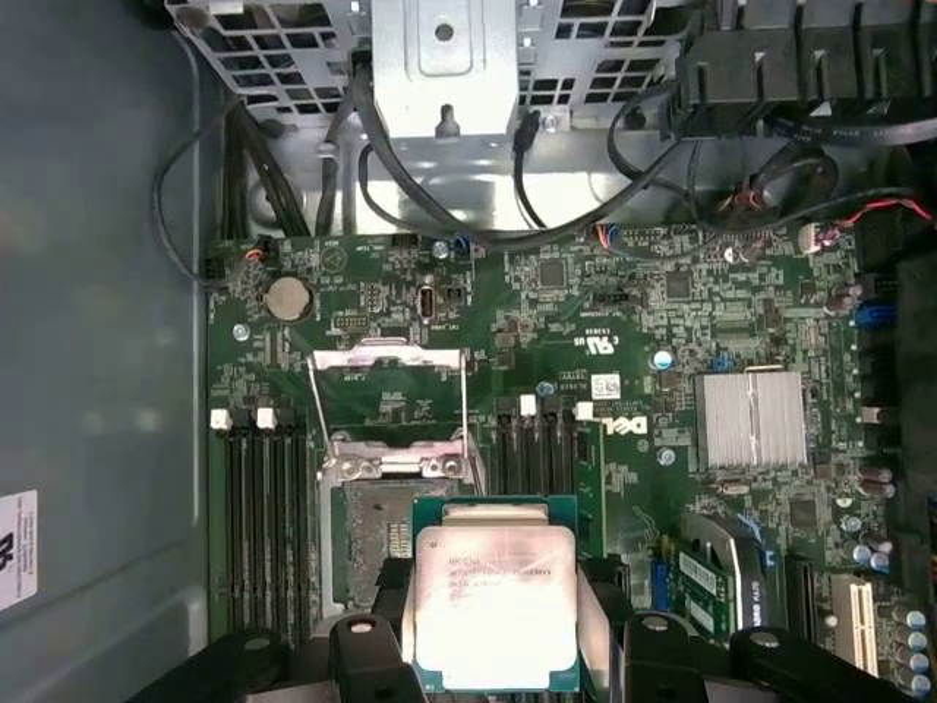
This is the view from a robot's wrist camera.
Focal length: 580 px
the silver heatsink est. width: 4.5 centimetres
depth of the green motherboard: 26.8 centimetres
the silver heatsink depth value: 25.4 centimetres
